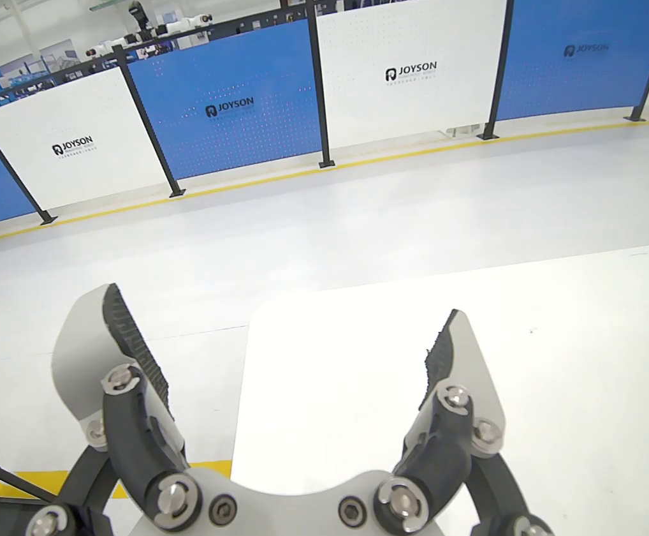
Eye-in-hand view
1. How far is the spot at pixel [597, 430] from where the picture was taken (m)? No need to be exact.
Approximately 0.3 metres.
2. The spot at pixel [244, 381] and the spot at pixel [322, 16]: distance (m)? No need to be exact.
Approximately 2.6 metres.
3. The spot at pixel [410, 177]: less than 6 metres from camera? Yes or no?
Yes.
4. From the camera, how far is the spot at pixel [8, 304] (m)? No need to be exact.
Approximately 1.8 metres.
